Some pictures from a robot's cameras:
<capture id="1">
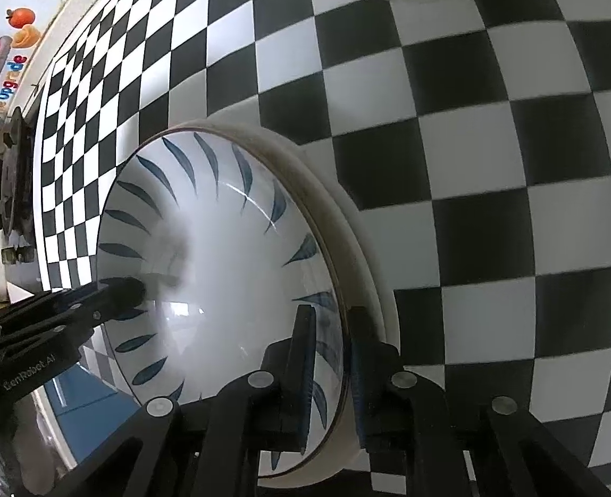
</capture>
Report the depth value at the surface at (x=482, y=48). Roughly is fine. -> Roughly 11 centimeters from the viewpoint.
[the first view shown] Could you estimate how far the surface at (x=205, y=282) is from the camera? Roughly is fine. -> Approximately 17 centimeters.
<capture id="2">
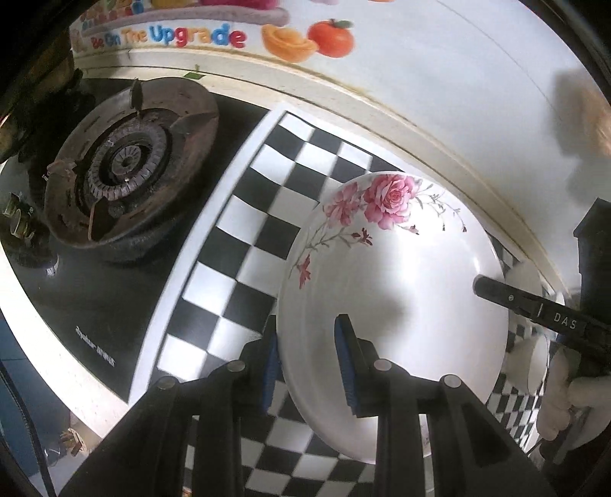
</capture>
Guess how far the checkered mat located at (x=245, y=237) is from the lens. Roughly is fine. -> That's 23 centimeters.
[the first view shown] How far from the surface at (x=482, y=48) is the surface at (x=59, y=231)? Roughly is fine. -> Looks like 50 centimeters.
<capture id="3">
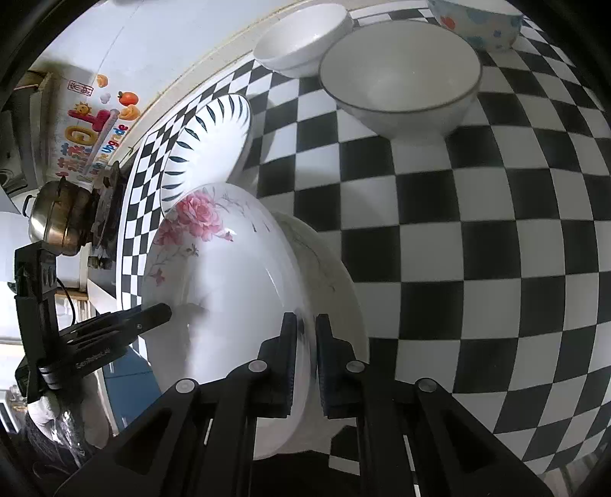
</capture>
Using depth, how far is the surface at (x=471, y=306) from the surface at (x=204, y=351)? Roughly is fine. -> That's roughly 22 centimeters.
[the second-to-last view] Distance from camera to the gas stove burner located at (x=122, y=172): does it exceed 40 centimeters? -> no
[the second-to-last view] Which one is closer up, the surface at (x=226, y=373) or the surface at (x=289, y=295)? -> Looks like the surface at (x=226, y=373).
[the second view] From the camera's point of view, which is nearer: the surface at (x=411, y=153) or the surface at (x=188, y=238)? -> The surface at (x=188, y=238), it seems.
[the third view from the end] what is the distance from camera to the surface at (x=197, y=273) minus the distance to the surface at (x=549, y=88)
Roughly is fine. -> It's 7 centimeters farther away.
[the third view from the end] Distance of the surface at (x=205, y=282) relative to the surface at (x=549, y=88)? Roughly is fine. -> Roughly 20 centimeters in a straight line.
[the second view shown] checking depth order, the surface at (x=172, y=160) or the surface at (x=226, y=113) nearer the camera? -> The surface at (x=172, y=160), it seems.
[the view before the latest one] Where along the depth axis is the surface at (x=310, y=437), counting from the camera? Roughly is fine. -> 20 centimeters from the camera.
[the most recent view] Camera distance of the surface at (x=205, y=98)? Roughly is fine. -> 32 centimeters or so.
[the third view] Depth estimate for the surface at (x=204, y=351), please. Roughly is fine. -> Maybe 20 centimeters.
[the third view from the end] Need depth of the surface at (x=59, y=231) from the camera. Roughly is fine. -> That's 36 centimeters.
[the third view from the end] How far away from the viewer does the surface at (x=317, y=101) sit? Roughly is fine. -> Maybe 16 centimeters.
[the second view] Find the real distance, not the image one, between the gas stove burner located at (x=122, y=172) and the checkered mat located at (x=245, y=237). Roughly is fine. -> ~18 centimeters
